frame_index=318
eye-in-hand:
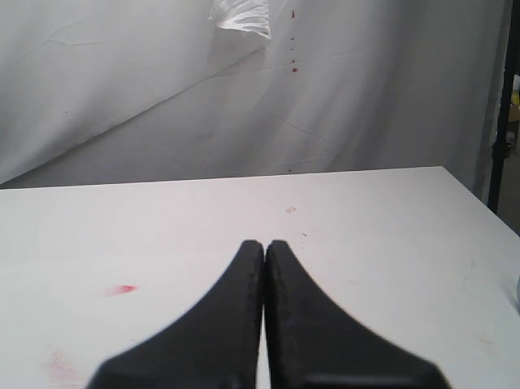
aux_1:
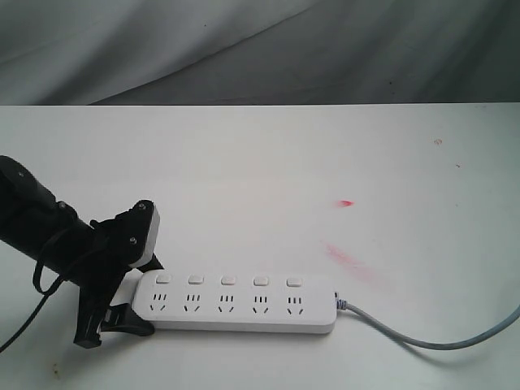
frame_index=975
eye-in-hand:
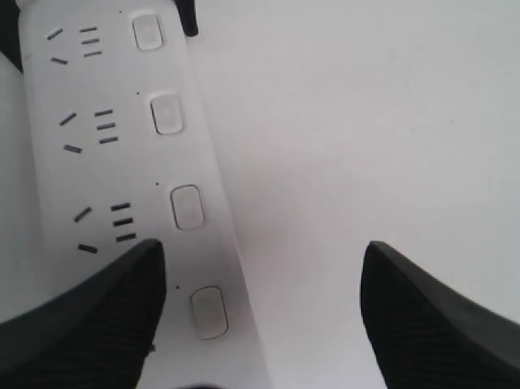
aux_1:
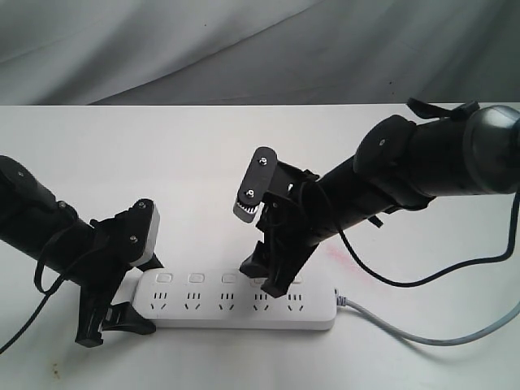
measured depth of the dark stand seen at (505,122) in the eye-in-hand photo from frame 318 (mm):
903
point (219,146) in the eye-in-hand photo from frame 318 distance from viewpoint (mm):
913
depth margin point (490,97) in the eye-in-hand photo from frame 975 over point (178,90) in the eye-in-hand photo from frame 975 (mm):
41
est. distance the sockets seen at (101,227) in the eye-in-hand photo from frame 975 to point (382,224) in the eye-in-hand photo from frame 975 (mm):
126
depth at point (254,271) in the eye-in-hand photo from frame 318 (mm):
95
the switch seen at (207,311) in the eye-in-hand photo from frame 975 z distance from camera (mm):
148
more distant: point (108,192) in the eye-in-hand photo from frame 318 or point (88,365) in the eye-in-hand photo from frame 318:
point (108,192) in the eye-in-hand photo from frame 318
